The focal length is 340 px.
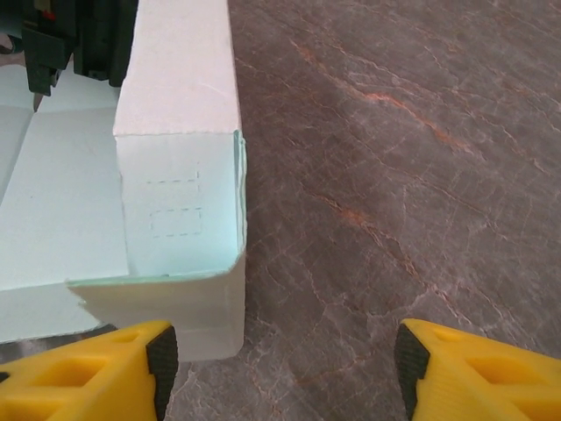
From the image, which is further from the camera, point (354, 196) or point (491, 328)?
point (354, 196)

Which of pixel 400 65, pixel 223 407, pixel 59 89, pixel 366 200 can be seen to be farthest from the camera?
pixel 400 65

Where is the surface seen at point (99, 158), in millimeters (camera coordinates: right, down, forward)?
(-126, -34, 233)

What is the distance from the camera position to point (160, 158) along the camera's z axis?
10.6 cm

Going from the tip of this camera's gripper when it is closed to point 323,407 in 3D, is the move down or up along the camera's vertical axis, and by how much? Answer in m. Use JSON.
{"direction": "down", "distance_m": 0.063}

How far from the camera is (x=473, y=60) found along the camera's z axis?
0.297 metres

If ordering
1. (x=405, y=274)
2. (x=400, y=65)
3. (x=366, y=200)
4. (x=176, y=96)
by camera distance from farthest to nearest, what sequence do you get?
(x=400, y=65)
(x=366, y=200)
(x=405, y=274)
(x=176, y=96)

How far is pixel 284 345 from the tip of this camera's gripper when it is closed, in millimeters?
96

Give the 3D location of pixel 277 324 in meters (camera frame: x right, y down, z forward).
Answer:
(-0.004, 0.064, 0.187)

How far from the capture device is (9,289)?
0.611 feet

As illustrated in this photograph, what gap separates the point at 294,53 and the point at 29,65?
19.8 centimetres

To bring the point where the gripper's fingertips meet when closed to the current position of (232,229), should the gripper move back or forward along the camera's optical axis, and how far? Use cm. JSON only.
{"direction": "forward", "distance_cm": 1.8}

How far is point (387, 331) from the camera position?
0.608 ft

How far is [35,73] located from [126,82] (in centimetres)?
10.8

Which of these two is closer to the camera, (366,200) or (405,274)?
(405,274)

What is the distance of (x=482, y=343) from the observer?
7.5 centimetres

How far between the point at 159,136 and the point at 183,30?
0.057 meters

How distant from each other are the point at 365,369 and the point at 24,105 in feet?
0.956

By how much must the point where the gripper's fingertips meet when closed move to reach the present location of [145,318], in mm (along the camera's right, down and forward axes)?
(-47, 2, 22)

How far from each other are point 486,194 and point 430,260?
6.7cm

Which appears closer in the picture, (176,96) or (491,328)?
(176,96)

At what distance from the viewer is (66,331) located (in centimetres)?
18.2

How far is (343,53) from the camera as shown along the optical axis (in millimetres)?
301

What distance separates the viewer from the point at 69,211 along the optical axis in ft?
0.694

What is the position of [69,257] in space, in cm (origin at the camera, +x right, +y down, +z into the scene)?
(-12.5, 2.9, 19.8)

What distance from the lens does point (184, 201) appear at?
0.109m

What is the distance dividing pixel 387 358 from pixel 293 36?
0.276 m
